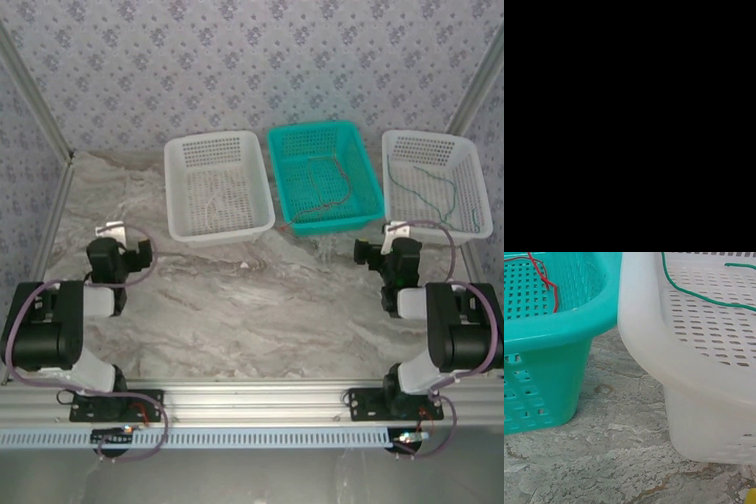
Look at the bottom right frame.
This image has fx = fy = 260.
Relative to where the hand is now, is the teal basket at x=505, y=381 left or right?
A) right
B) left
B
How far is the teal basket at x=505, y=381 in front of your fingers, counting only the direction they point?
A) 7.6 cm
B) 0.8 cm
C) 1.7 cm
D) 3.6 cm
D
